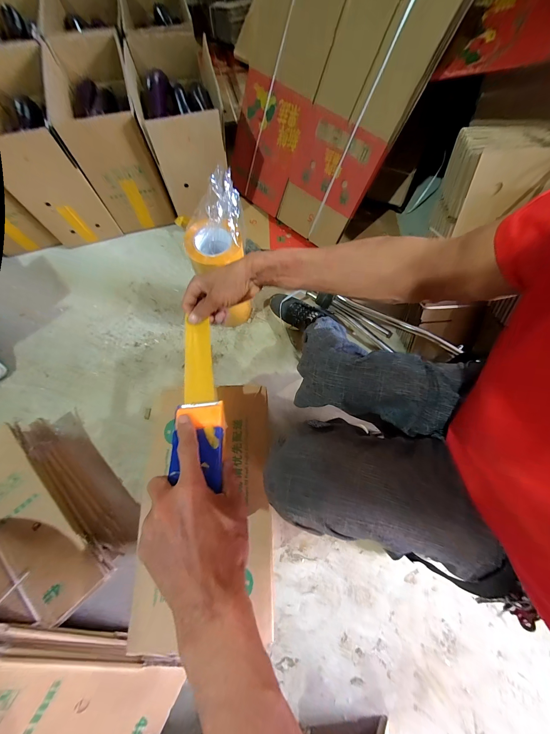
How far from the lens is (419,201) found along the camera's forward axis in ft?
3.370

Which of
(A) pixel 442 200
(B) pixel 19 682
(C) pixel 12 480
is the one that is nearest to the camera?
(B) pixel 19 682

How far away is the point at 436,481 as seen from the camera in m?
0.313

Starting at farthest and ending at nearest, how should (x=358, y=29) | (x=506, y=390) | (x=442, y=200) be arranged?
(x=358, y=29)
(x=442, y=200)
(x=506, y=390)

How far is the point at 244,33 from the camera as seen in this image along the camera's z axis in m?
0.977

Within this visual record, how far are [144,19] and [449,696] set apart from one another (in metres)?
2.278

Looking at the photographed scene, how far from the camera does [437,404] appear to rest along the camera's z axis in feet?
1.221

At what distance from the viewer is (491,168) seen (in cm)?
52.2

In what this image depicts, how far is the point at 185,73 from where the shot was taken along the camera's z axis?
0.795 metres

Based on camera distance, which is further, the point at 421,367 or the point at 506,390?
the point at 421,367

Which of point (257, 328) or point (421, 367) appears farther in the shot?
point (257, 328)

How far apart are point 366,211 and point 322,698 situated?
4.582ft

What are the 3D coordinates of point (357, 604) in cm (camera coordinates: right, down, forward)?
(20.1, 58.0, 63.1)

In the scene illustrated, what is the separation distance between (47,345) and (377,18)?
4.228 ft

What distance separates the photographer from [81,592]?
50.3cm

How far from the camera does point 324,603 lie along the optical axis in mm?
624

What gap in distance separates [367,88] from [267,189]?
0.388 metres

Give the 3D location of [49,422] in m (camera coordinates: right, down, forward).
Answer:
(-0.625, 0.153, 0.714)

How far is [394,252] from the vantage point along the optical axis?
0.328 meters

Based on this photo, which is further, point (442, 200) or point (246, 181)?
point (246, 181)

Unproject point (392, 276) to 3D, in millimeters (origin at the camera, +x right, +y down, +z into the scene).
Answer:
(154, -118, 339)

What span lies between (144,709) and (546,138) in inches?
50.60

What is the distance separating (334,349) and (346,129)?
734mm
